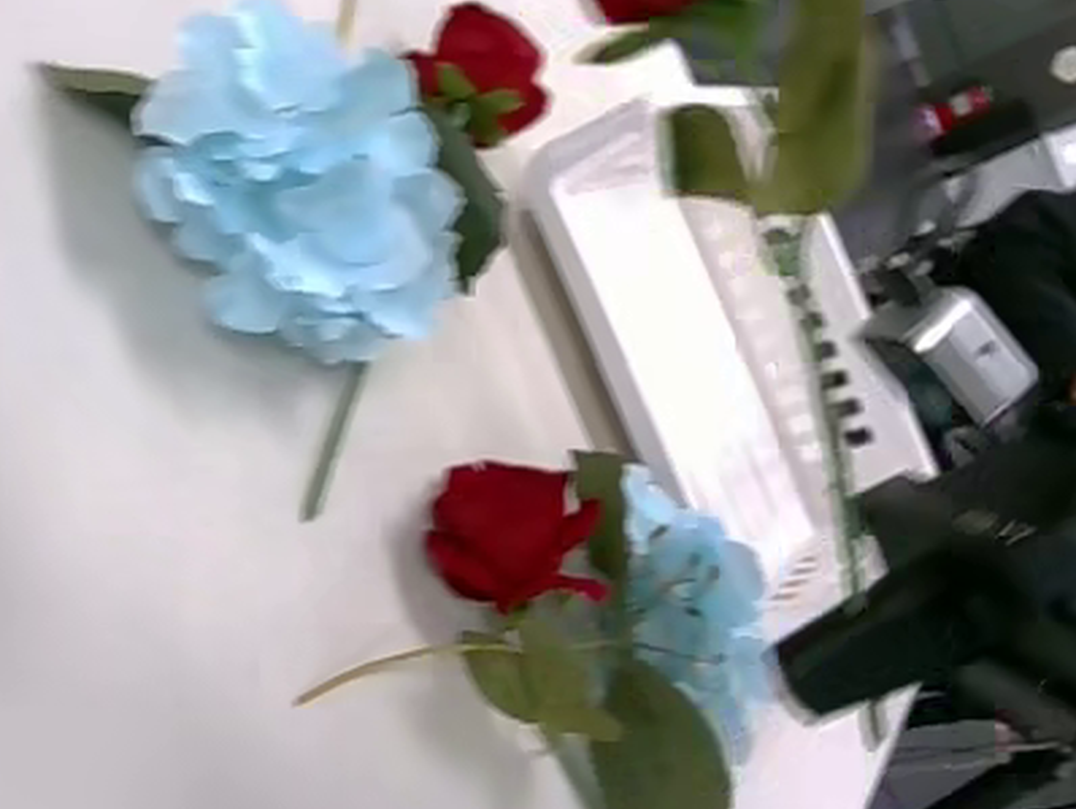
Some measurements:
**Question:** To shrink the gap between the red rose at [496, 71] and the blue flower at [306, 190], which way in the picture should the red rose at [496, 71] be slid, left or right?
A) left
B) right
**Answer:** A) left

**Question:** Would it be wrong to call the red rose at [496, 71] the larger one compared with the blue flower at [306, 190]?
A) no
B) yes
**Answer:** B) yes

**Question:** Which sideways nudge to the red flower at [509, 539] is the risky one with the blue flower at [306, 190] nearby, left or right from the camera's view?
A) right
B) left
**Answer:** B) left

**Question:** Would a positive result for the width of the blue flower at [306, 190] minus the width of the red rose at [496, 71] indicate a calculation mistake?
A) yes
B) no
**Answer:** B) no

